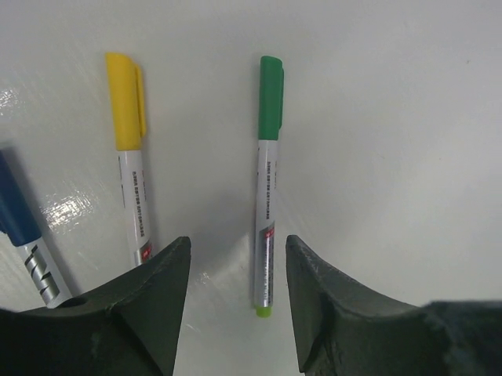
<question>How long would the yellow cap located at [124, 74] be if I held it up to a ruler?
[A] 4cm [B] 7cm</question>
<answer>A</answer>
<question>Roughly how long would you say the green cap located at [271, 66] is?
[A] 2cm [B] 4cm</question>
<answer>B</answer>
<question>Between the green cap located at [271, 66] and the yellow cap located at [124, 74], which is at greater depth?
[A] the yellow cap [B] the green cap</question>
<answer>B</answer>
